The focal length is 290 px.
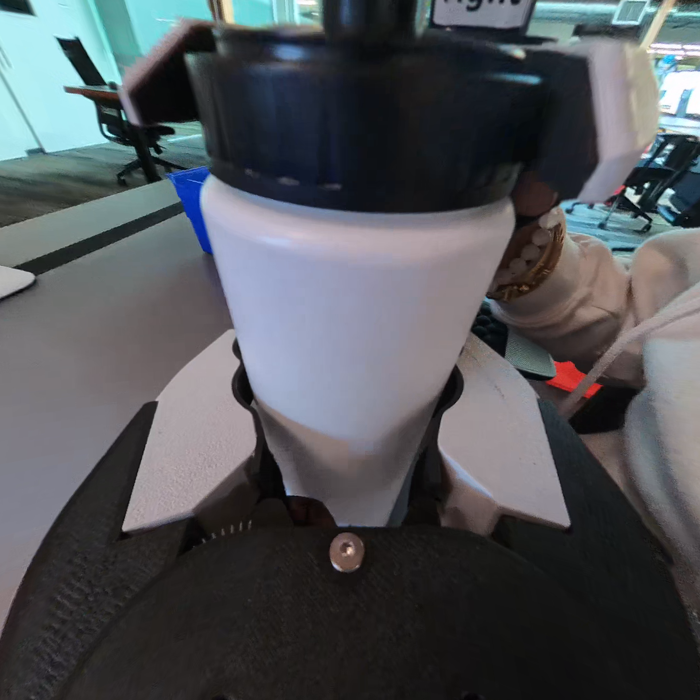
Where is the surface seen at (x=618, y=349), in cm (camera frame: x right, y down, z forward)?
(19.0, 0.0, 20.8)

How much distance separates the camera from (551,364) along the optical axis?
0.39 meters

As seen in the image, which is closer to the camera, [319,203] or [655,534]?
[319,203]

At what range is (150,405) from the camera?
0.08m

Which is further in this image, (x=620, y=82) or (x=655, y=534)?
(x=655, y=534)

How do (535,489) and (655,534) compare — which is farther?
(655,534)

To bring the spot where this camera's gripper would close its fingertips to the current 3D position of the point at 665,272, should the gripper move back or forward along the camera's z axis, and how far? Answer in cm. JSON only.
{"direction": "forward", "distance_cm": 9.4}

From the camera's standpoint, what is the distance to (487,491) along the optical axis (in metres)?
0.06

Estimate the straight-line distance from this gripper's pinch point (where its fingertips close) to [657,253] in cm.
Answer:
28.5

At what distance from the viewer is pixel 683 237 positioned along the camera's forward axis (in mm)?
231

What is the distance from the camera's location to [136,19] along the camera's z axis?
3.71 m

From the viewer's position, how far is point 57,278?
0.37 meters

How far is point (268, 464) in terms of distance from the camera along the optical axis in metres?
0.08

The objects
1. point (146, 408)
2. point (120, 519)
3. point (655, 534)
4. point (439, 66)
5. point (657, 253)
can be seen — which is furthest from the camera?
point (657, 253)

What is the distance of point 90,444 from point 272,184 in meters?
0.26

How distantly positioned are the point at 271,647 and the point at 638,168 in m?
4.13

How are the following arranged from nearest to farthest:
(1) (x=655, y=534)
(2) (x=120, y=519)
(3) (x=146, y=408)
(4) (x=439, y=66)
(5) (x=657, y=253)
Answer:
(4) (x=439, y=66)
(2) (x=120, y=519)
(3) (x=146, y=408)
(1) (x=655, y=534)
(5) (x=657, y=253)

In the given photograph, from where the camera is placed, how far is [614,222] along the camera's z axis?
285.2 centimetres

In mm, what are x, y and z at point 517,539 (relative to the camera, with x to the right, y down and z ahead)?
(31, 35, 55)

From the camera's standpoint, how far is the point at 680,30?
3.81m

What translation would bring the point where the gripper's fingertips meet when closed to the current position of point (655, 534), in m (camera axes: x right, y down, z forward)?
(0.165, 0.109, 0.015)

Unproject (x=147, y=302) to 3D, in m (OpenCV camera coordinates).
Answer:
(-0.235, -0.055, 0.341)

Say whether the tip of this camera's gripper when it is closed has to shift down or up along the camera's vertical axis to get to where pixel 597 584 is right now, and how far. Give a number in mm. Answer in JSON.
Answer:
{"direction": "down", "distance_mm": 49}

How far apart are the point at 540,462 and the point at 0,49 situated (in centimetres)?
570.0

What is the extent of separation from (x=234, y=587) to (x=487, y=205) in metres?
0.08

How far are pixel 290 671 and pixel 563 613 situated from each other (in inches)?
1.54

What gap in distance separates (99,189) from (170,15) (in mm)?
3302
